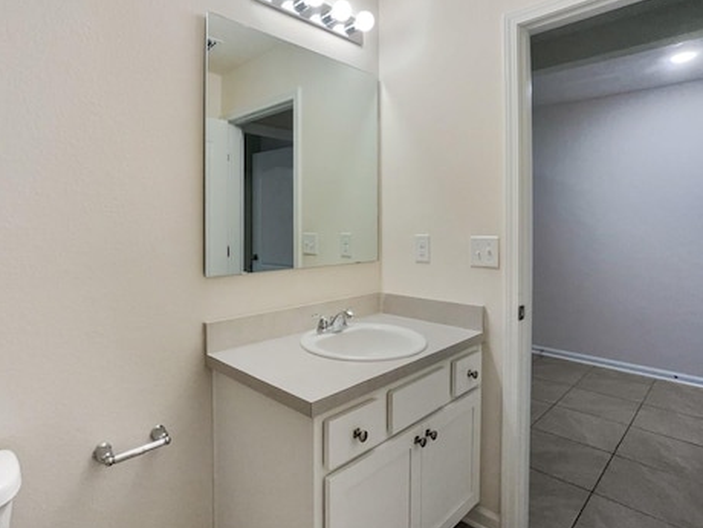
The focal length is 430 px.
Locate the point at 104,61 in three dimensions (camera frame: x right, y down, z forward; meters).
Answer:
(-0.67, -0.55, 1.14)

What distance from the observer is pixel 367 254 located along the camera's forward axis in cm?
193

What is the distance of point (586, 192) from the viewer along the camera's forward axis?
11.5 ft

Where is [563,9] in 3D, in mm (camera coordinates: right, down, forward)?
(711, -854, 1426)

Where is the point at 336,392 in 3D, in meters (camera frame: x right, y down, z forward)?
(-0.04, 0.32, 1.09)

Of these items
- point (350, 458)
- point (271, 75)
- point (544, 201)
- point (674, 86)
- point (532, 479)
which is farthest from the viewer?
point (544, 201)

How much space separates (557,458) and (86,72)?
2536 millimetres

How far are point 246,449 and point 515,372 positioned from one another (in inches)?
38.4

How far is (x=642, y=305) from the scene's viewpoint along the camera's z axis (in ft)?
10.9

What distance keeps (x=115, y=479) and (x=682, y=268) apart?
3.64m

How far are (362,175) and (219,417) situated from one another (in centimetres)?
113

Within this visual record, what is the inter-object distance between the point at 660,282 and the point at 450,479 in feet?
8.74

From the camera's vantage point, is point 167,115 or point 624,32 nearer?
point 167,115

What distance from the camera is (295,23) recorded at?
1606 mm

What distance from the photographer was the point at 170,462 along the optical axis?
134cm

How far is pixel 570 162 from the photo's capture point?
356 cm

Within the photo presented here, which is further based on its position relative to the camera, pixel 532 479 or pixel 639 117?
pixel 639 117

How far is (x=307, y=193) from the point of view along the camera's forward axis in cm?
170

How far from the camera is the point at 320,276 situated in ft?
5.77

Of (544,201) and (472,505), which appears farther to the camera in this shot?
(544,201)

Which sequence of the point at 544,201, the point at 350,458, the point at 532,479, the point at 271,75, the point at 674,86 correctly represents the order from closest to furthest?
the point at 350,458 < the point at 271,75 < the point at 532,479 < the point at 674,86 < the point at 544,201

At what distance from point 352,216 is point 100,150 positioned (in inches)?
39.0

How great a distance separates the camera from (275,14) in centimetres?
154
